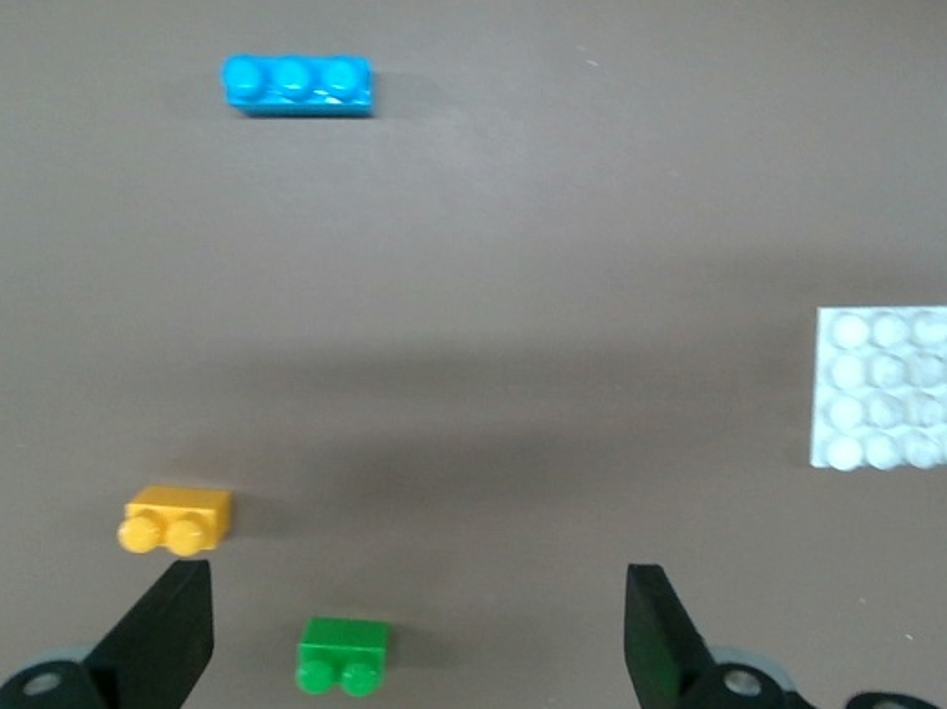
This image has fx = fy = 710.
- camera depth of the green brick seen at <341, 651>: 519 millimetres
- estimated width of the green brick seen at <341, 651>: 65 millimetres
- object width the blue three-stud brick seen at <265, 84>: 41 millimetres
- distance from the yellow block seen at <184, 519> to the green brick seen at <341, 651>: 152 millimetres
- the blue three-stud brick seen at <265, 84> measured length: 95 millimetres
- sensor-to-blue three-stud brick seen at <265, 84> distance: 462 millimetres
